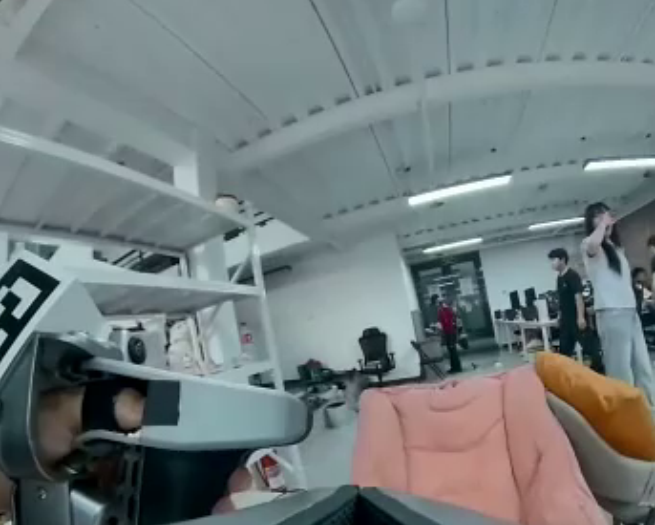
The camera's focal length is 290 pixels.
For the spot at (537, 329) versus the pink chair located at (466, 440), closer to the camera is the pink chair located at (466, 440).
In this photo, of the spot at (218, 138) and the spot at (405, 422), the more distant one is the spot at (218, 138).
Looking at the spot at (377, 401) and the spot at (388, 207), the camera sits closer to the spot at (377, 401).
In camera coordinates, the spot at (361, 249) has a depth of 5.13 m.
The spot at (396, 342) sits 4.66 m from the camera.
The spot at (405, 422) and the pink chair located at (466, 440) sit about 0.22 m from each other.
